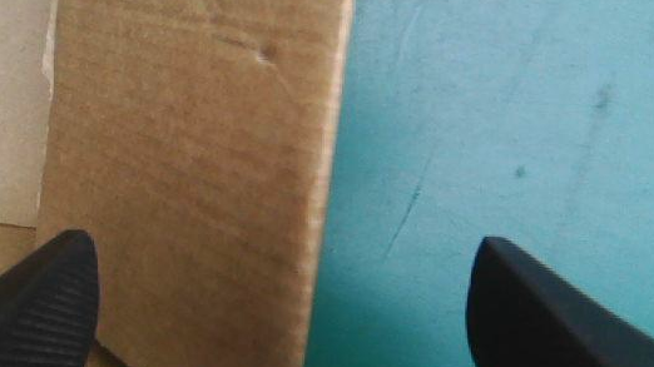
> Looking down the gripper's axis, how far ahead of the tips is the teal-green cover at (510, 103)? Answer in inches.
3.8 in.
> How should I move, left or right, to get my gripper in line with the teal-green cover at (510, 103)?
Right.
